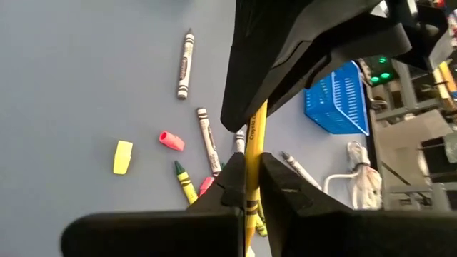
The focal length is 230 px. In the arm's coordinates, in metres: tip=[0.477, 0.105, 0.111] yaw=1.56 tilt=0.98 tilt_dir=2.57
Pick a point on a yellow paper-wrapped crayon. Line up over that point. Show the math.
Yellow paper-wrapped crayon: pixel (250, 143)
Going straight down, the gripper lands at: (157, 195)
Offset right in the image ~ -0.006 m (as if seen from straight overhead; perspective puts the point's pixel right of the landing spot)
Offset up in the image ~ 0.009 m
Image right, in the arm's axes = (cos(yaw), sin(yaw)) = (cos(1.56), sin(1.56)) = (0.011, 1.000)
Image up, in the arm's axes = (-sin(yaw), cos(yaw)) = (-1.000, 0.011)
Move = offset right * image right + offset up * image up = -0.006 * (0.011, 1.000) + 0.009 * (-1.000, 0.011) = (-0.009, -0.006) m
Goal = tip + move = (0.477, 0.105) + (-0.009, -0.006) = (0.468, 0.099) m
Length of the move = sqrt((-0.009)**2 + (-0.006)**2) = 0.011 m
Lined up before moving (within 0.02 m)? 0.011 < 0.02, so yes
